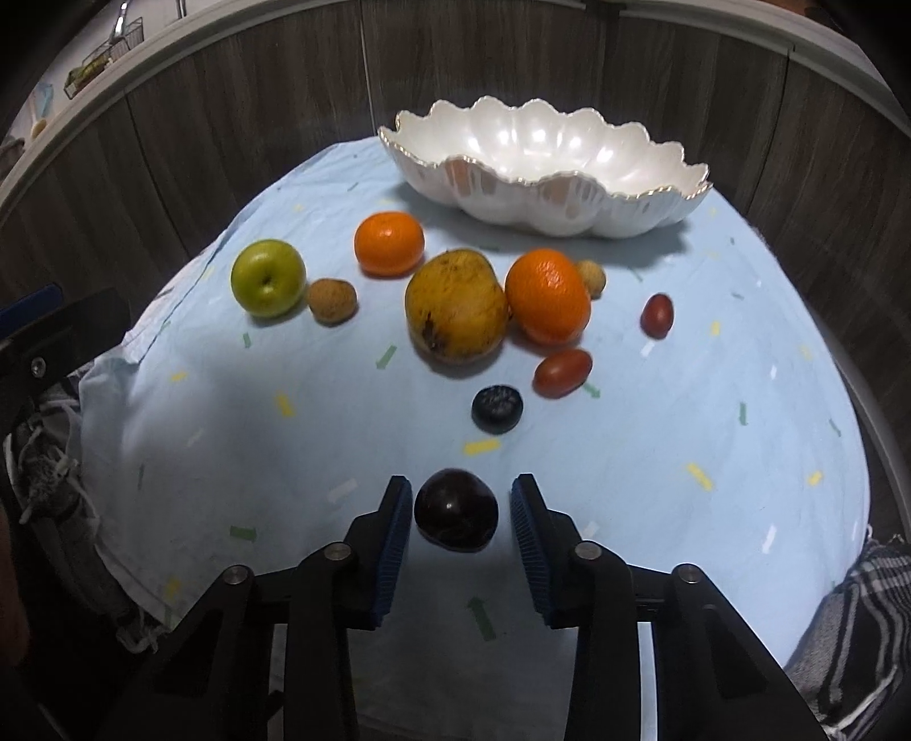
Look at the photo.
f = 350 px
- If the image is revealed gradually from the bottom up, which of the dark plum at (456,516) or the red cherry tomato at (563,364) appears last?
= the red cherry tomato
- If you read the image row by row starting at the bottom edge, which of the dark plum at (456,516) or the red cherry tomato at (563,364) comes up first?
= the dark plum
